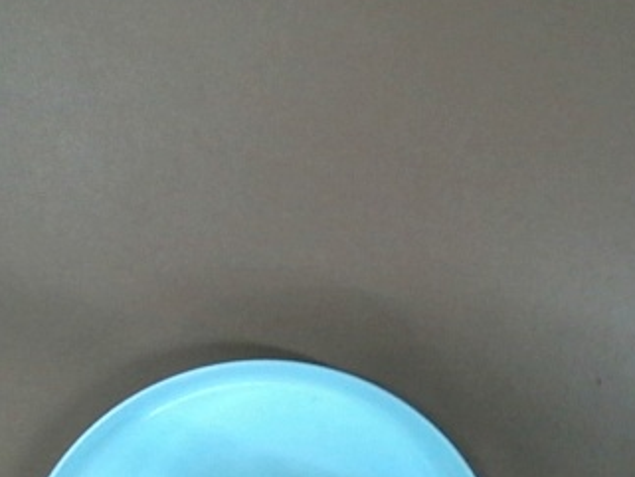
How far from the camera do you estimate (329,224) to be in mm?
298

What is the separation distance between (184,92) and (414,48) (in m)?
0.09

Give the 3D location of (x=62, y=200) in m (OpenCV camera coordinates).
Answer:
(-0.097, -0.014, 0.289)

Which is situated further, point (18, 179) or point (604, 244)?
point (604, 244)

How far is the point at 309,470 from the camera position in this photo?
29.5 centimetres

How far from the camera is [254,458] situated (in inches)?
11.56

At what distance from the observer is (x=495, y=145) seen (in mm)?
303

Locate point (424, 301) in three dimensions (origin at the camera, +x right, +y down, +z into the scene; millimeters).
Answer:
(42, 25, 302)

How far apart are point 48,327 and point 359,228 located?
126mm

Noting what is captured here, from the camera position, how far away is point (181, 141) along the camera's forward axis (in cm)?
29.3

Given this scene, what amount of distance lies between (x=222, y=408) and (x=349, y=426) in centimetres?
4.9

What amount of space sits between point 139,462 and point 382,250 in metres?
0.12

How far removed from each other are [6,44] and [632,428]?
0.29 meters

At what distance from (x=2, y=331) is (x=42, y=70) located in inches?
3.96

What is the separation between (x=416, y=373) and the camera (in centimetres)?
30.3

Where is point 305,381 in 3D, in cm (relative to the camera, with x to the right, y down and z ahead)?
(-0.5, 5.4, 28.8)

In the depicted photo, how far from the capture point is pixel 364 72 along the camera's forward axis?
11.73 inches

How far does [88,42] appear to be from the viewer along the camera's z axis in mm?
289

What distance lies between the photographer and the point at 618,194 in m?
0.31
